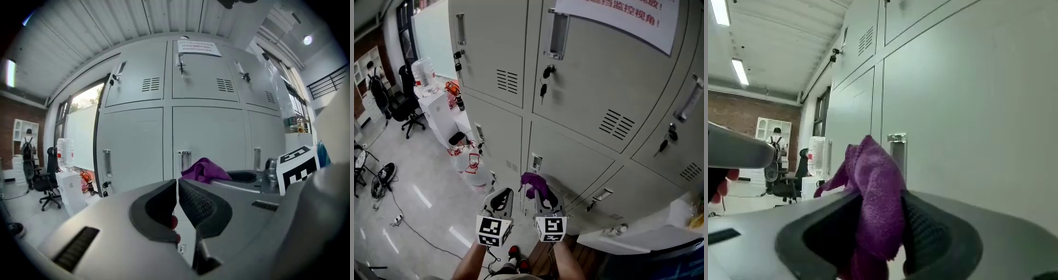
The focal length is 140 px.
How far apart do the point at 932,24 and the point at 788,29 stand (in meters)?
2.496

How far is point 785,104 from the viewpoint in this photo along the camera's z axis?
372.0cm

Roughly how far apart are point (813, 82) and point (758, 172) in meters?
2.707

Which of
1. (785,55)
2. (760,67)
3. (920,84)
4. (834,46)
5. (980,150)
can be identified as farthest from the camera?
(760,67)

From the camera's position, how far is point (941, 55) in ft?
0.488

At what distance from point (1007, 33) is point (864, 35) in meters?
0.347

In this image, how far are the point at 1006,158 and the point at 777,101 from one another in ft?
15.867

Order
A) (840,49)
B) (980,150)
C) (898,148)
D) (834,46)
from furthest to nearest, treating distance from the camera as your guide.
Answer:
1. (834,46)
2. (840,49)
3. (898,148)
4. (980,150)

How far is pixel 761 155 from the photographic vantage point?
0.361 feet

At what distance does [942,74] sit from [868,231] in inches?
6.49

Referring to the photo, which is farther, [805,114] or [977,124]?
[805,114]

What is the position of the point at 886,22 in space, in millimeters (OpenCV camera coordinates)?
(8, -247, 246)

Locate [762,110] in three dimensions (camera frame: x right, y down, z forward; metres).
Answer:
(-3.438, -0.752, 3.396)

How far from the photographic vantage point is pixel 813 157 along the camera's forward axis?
1.454 meters

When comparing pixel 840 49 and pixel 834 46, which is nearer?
pixel 840 49

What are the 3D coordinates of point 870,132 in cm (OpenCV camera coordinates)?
(-2.2, -1.2, 25.8)

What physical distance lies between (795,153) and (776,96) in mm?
1763

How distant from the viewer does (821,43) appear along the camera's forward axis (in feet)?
6.428

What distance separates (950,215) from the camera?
0.216 feet

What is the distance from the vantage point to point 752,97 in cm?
319.8

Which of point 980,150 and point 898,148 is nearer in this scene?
point 980,150

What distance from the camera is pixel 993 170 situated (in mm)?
107

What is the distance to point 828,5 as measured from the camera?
49.31 inches
